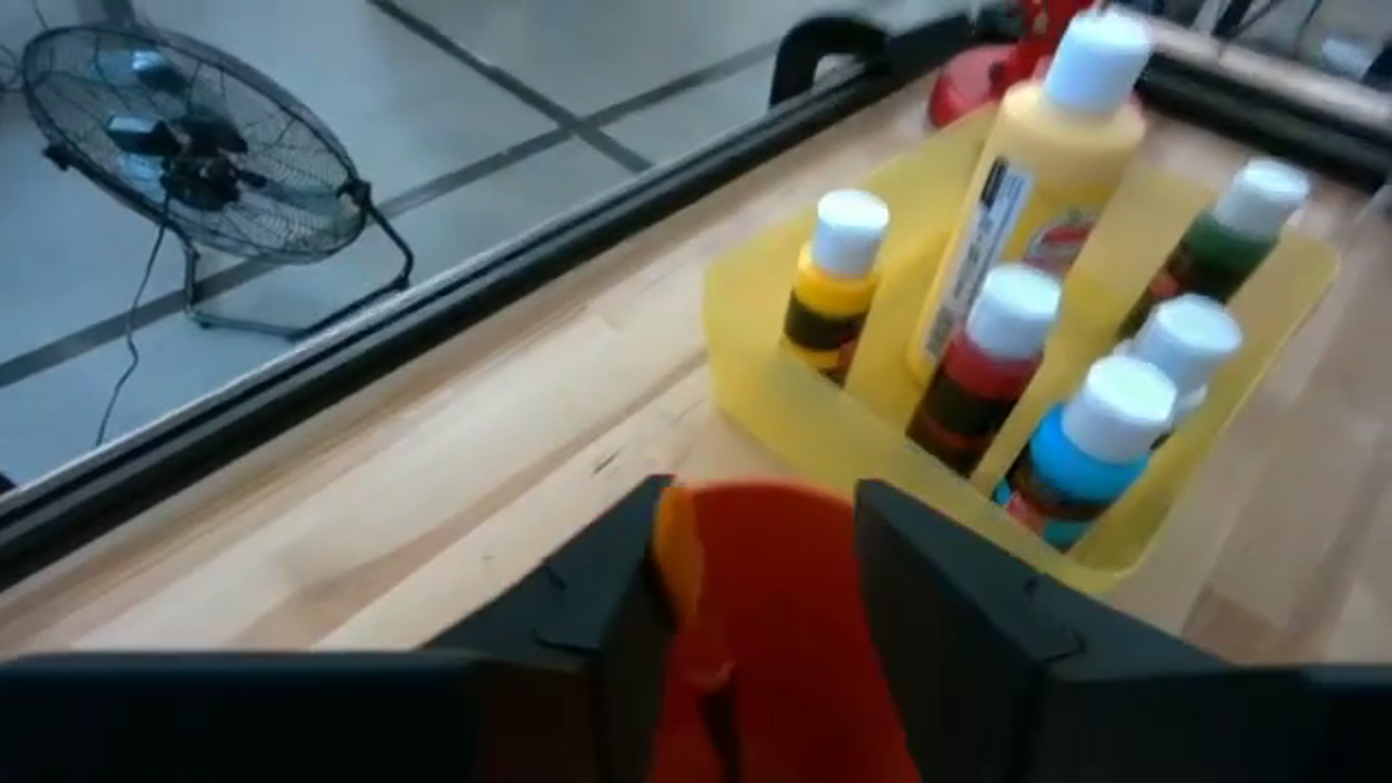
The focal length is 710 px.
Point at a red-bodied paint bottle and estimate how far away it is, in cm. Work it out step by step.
Pixel: (992, 355)
Edges: (949, 340), (1025, 386)
Size in the image = √((1025 - 949)² + (386 - 340)²) = 89 px
Physical size ≈ 3.1 cm
Depth = focal length × physical size / size in the image = 710 × 3.1 / 89 = 24.7 cm
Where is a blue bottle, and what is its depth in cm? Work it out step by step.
Pixel: (1079, 466)
Edges: (1052, 411), (1130, 485)
Size in the image = √((1130 - 1052)² + (485 - 411)²) = 108 px
Physical size ≈ 3.2 cm
Depth = focal length × physical size / size in the image = 710 × 3.2 / 108 = 21.0 cm
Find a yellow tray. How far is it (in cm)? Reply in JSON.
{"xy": [834, 431], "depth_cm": 26.3}
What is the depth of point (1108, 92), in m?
0.23
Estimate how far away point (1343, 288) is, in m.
0.41
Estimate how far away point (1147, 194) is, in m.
0.37
